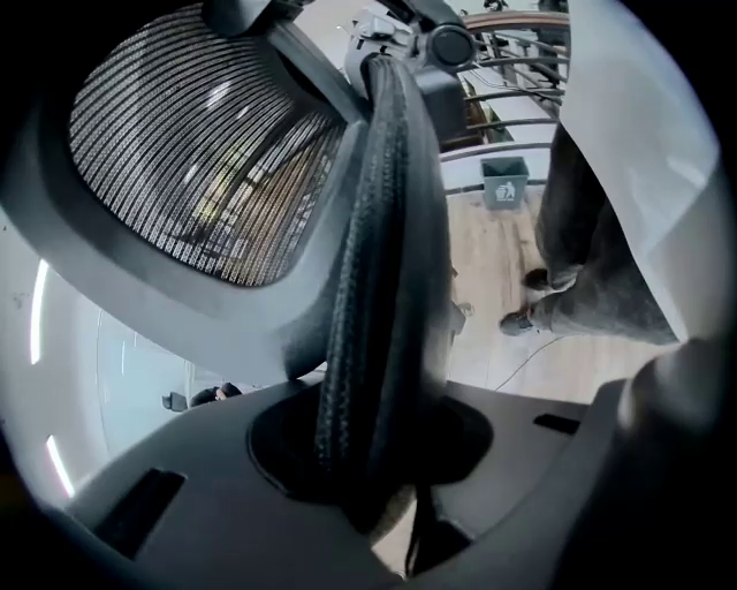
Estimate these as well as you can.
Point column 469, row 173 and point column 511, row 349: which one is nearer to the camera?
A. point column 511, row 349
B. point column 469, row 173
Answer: A
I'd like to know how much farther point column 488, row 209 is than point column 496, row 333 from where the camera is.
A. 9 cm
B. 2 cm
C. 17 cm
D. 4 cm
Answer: C
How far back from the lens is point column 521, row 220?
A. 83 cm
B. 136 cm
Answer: A
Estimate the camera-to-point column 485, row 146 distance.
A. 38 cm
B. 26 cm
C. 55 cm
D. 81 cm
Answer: D
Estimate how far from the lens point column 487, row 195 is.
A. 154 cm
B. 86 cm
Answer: B
